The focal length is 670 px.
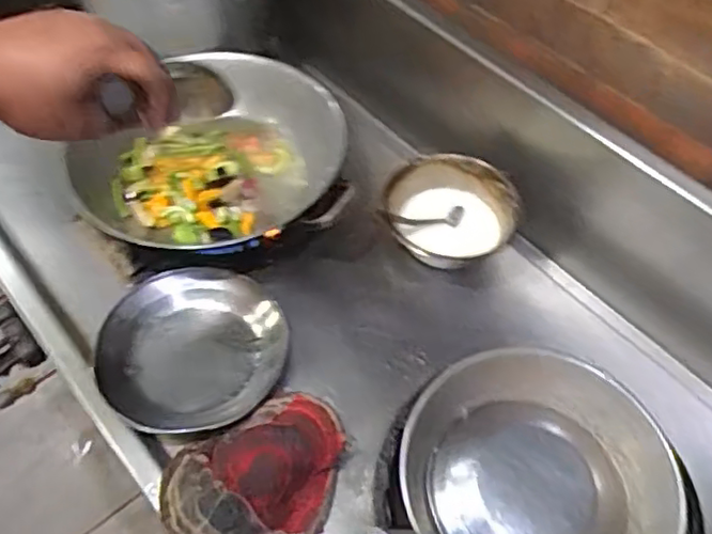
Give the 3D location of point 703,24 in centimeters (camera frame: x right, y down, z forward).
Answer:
(35.0, -24.4, 67.2)

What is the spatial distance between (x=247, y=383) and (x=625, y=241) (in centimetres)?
56.6

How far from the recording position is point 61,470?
1.506 meters

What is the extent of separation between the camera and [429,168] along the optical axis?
919 mm

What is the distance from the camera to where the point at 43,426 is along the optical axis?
1.512 metres

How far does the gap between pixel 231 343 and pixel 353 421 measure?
17.9 centimetres

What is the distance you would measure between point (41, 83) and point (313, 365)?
49.0 centimetres

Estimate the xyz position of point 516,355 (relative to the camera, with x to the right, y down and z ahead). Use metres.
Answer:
(0.176, 0.096, 0.732)

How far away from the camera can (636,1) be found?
710 millimetres

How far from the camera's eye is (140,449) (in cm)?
72.1

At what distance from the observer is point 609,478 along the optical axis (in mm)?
700

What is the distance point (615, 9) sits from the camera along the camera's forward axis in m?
0.735

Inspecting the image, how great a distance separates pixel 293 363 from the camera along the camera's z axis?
0.812 meters

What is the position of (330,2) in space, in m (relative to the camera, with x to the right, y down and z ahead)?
(-0.038, -0.404, 1.021)

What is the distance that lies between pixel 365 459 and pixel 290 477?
0.287 feet

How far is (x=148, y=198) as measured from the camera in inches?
35.25

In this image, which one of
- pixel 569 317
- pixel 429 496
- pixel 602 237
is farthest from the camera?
pixel 602 237

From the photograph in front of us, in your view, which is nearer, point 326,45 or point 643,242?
point 643,242

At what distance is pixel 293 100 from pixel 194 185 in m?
0.190

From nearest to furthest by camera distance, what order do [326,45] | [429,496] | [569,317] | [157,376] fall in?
1. [429,496]
2. [157,376]
3. [569,317]
4. [326,45]

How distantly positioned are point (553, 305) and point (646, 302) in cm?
18.5

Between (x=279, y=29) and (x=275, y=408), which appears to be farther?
(x=279, y=29)

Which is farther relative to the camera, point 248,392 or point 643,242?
point 643,242
